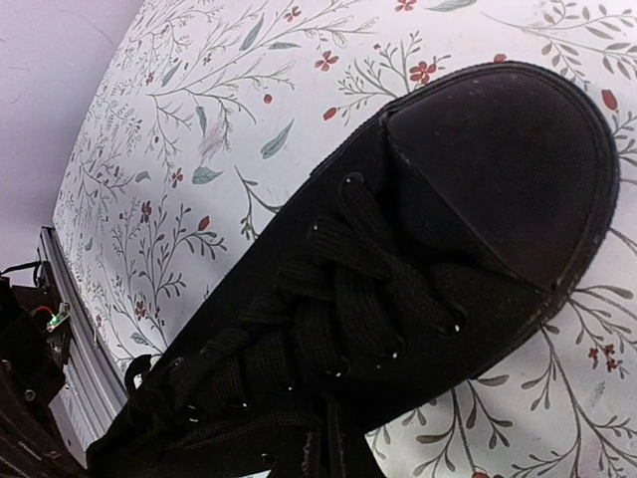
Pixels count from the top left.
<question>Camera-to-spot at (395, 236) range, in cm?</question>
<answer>The camera is 8.5cm from the spot at (395, 236).</answer>
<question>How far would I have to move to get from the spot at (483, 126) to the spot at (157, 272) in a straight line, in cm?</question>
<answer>Estimated: 22.1cm.</answer>
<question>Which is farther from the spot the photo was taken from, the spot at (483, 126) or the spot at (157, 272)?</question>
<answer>The spot at (157, 272) is further away.</answer>
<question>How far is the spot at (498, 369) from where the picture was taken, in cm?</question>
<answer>Its depth is about 10.3cm.</answer>
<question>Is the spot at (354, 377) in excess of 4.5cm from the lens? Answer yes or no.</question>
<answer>Yes</answer>
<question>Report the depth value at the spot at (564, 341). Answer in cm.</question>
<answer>It's roughly 9.2cm from the lens.</answer>
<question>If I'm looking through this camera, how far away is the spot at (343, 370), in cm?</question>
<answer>8.6cm from the camera.</answer>
